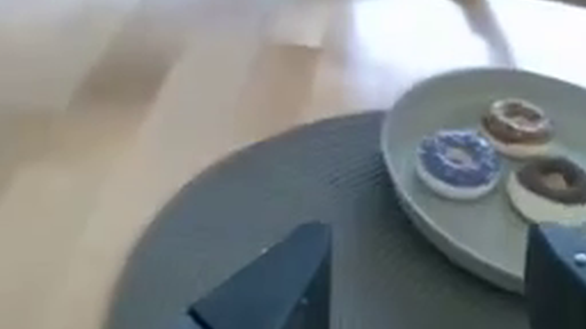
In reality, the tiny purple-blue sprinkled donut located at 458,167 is 50 mm wide.
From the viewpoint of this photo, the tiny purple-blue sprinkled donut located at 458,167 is 436 mm away.
